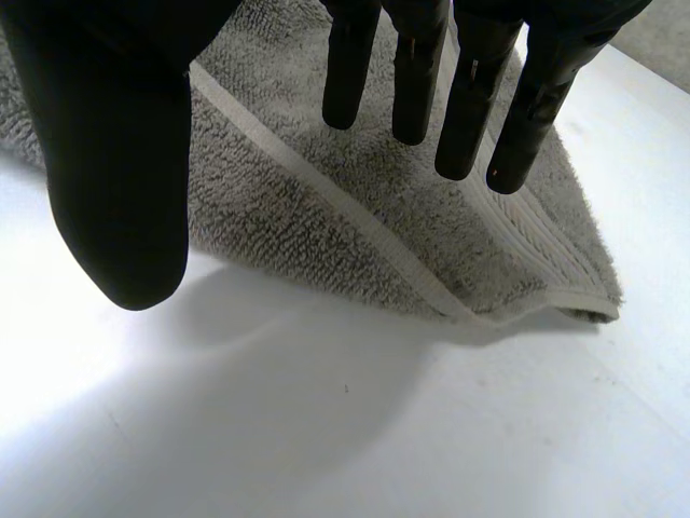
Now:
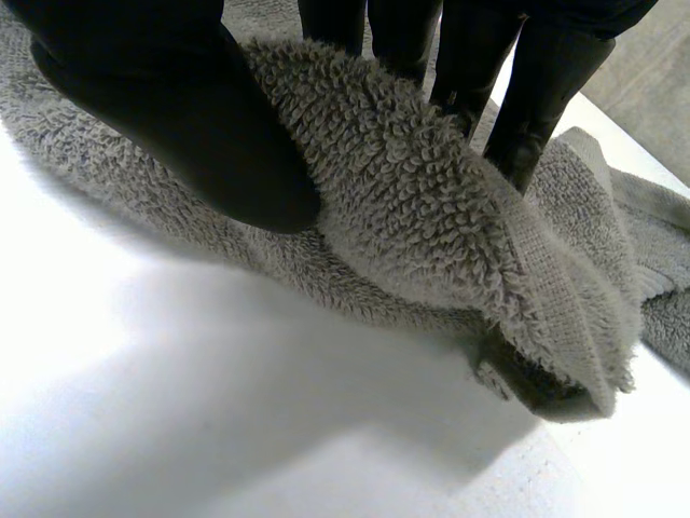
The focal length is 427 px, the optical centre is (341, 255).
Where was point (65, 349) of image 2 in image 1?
[61, 272]
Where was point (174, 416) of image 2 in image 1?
[172, 311]
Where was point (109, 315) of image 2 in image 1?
hidden
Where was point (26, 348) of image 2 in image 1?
[26, 276]
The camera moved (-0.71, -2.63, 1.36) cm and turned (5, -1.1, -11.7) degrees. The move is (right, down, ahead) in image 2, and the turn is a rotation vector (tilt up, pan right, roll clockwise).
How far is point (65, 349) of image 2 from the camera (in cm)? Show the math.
Match in image 1: (61, 272)
Lens distortion: small
Without the rotation = (61, 272) rotated by (-5, 1.1, 11.7) degrees = (71, 253)
Shift in y = 253 - 349 = -96 px
Pixels from centre = 253 - 255 = -2 px
Depth = (focal length × move down - pixels from centre × move ahead) / shift = (427 × (-2.63) - (-2) × 1.36) / (-96) = (-1123.01 - (-2.72)) / (-96) = -1120.29 / (-96) = 11.7 cm
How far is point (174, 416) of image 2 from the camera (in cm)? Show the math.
Match in image 1: (172, 311)
Lens distortion: small
Without the rotation = (172, 311) rotated by (-5, 1.1, 11.7) degrees = (168, 314)
Shift in y = 314 - 416 = -102 px
Pixels from centre = 314 - 255 = 59 px
Depth = (focal length × move down - pixels from centre × move ahead) / shift = (427 × (-2.63) - 59 × 1.36) / (-102) = (-1123.01 - 80.24) / (-102) = -1203.25 / (-102) = 11.8 cm
